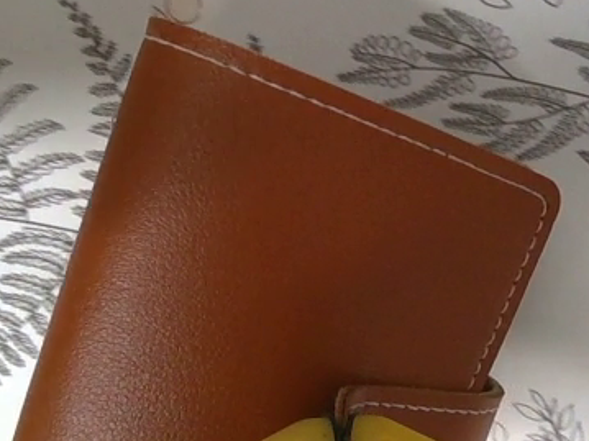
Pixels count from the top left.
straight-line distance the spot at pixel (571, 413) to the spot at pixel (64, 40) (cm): 12.9
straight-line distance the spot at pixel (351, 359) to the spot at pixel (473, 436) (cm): 2.8
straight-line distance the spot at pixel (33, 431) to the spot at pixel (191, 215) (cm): 4.4
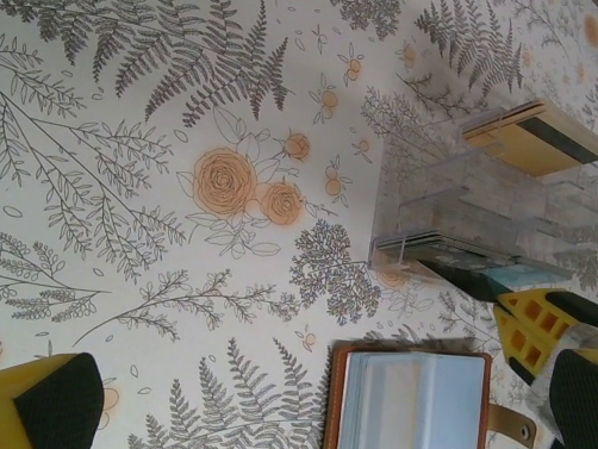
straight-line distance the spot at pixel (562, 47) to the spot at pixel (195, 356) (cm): 51.1
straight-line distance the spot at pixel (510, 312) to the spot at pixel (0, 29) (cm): 30.4
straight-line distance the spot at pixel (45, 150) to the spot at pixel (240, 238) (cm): 11.2
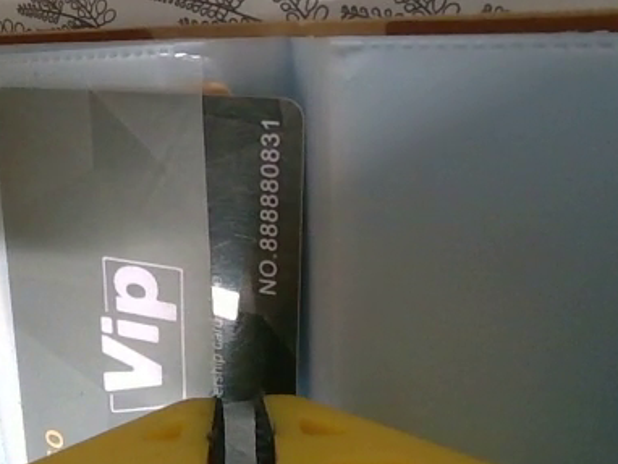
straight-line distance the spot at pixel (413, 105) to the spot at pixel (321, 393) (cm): 4.7
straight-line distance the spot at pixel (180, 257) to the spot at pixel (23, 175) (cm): 3.4
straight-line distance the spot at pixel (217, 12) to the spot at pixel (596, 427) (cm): 8.2
